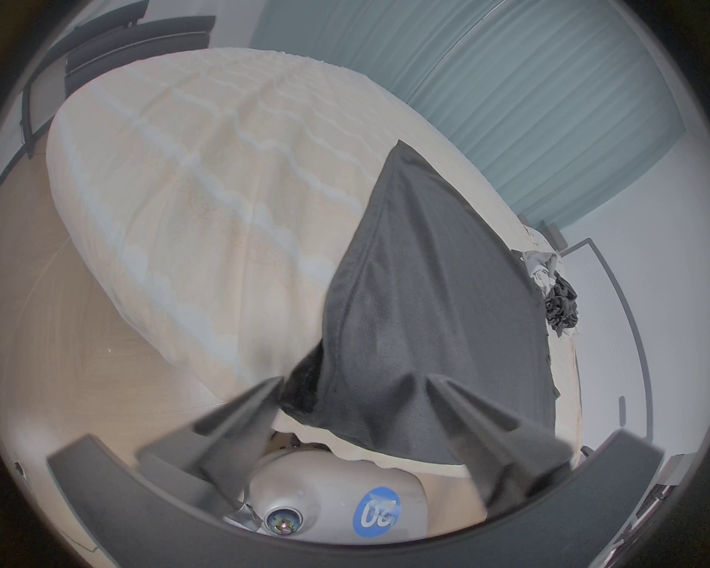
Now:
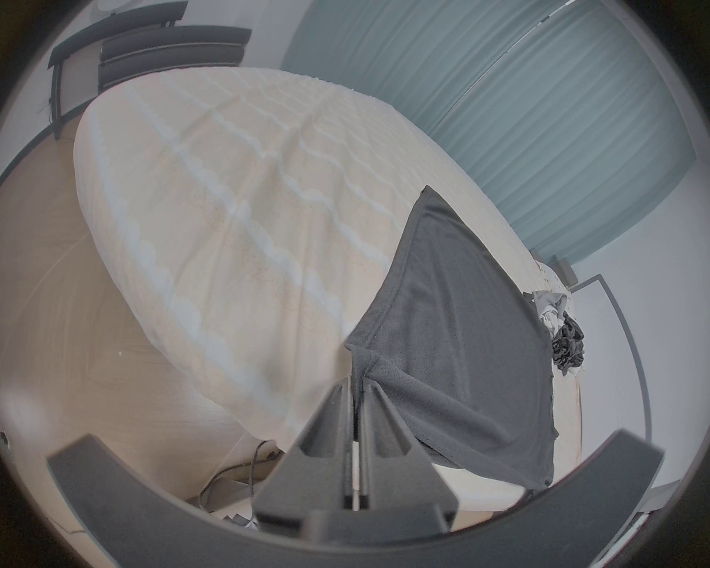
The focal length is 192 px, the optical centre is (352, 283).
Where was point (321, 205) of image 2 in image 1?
[278, 152]
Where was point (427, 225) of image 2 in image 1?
[402, 176]
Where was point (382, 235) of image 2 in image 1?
[347, 178]
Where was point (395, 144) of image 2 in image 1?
[365, 106]
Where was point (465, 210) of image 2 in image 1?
[444, 168]
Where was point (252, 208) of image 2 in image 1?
[204, 158]
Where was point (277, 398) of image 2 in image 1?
[224, 339]
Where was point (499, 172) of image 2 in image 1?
[480, 137]
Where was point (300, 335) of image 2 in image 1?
[247, 270]
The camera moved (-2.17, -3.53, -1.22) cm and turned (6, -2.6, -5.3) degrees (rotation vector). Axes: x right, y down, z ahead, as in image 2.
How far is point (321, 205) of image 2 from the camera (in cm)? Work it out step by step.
Match in image 1: (278, 152)
Lens distortion: too large to triangulate
Depth ~ 17.8 cm
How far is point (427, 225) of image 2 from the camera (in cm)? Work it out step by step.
Match in image 1: (402, 176)
Lens distortion: too large to triangulate
Depth ~ 26.8 cm
